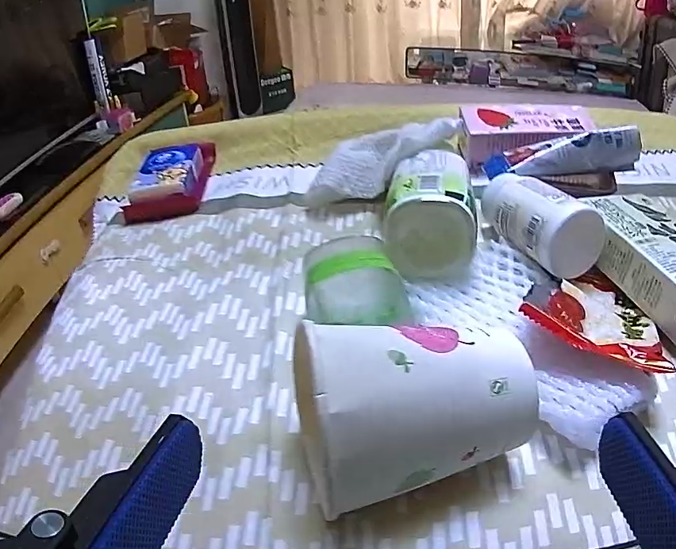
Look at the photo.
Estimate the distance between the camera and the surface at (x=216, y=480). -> roughly 0.207 m
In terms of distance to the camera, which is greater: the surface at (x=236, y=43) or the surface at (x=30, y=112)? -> the surface at (x=236, y=43)
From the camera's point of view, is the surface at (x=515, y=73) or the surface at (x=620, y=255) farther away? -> the surface at (x=515, y=73)
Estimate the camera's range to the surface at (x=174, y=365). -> roughly 0.266 m
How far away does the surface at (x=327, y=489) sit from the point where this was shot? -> roughly 0.166 m
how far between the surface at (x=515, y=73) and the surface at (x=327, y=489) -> roughly 2.629 m
